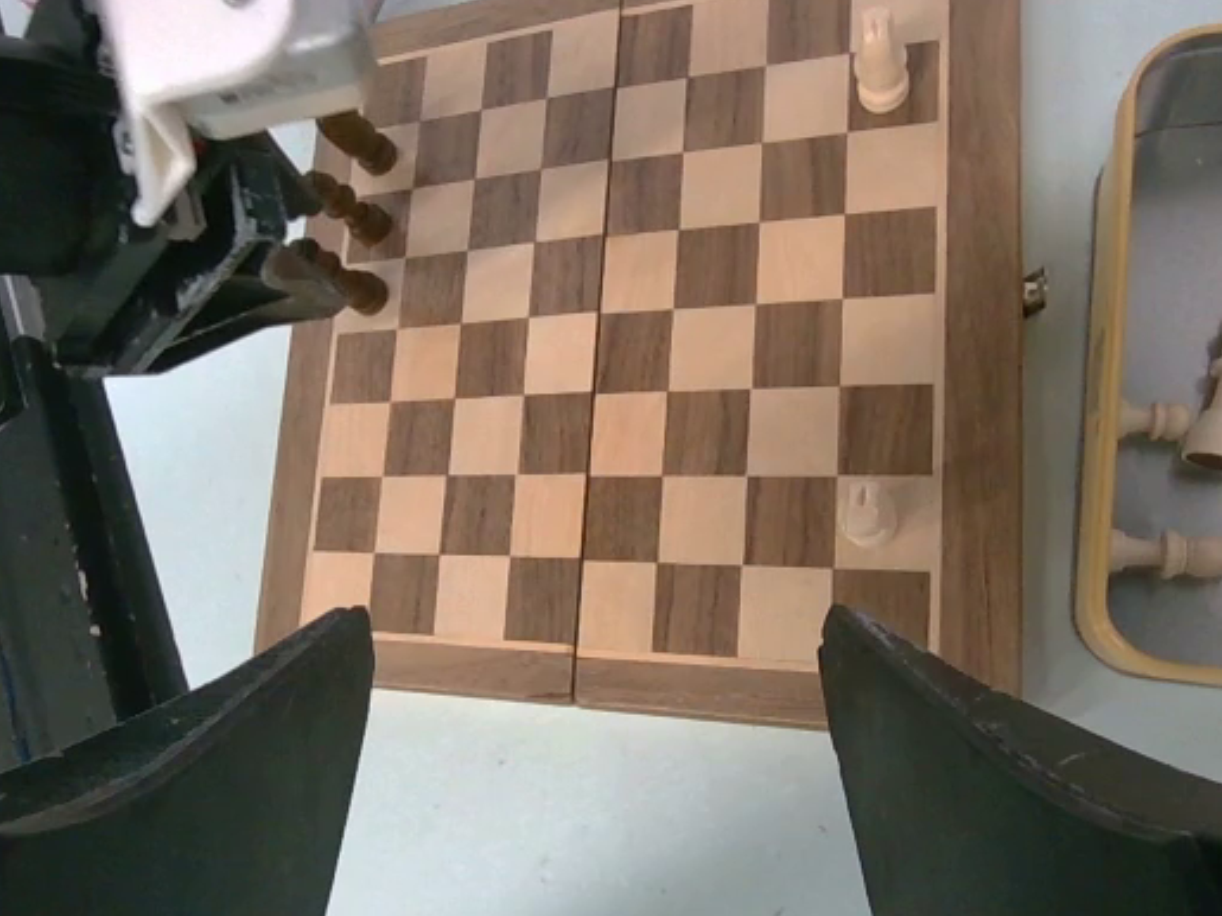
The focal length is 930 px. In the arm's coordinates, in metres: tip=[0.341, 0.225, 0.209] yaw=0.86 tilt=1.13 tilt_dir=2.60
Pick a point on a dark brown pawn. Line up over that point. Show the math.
Dark brown pawn: pixel (349, 131)
Spot straight below the gripper: (765, 676)
Gap right in the picture ≈ -0.150 m
Gap up in the picture ≈ 0.214 m
Picture right, in the arm's axes = (cos(yaw), sin(yaw)) = (cos(0.86), sin(0.86)) = (0.652, 0.758)
Picture up, in the arm's axes = (-sin(yaw), cos(yaw)) = (-0.758, 0.652)
Move = gap right × picture right + gap up × picture up = -0.150 × (0.652, 0.758) + 0.214 × (-0.758, 0.652) = (-0.260, 0.026) m
Goal = tip + move = (0.341, 0.225) + (-0.260, 0.026) = (0.081, 0.251) m
Distance to move = √((-0.260)² + 0.026²) = 0.261 m
Already lined up (within 0.02 m)? 0.261 ≥ 0.02, so no
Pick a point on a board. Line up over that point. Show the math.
Board: pixel (667, 326)
Spot straight below the gripper: (765, 676)
Gap right in the picture ≈ -0.030 m
Gap up in the picture ≈ 0.123 m
Picture right, in the arm's axes = (cos(yaw), sin(yaw)) = (cos(0.86), sin(0.86)) = (0.652, 0.758)
Picture up, in the arm's axes = (-sin(yaw), cos(yaw)) = (-0.758, 0.652)
Move = gap right × picture right + gap up × picture up = -0.030 × (0.652, 0.758) + 0.123 × (-0.758, 0.652) = (-0.113, 0.057) m
Goal = tip + move = (0.341, 0.225) + (-0.113, 0.057) = (0.228, 0.282) m
Distance to move = √((-0.113)² + 0.057²) = 0.127 m
Already lined up (within 0.02 m)? 0.127 ≥ 0.02, so no
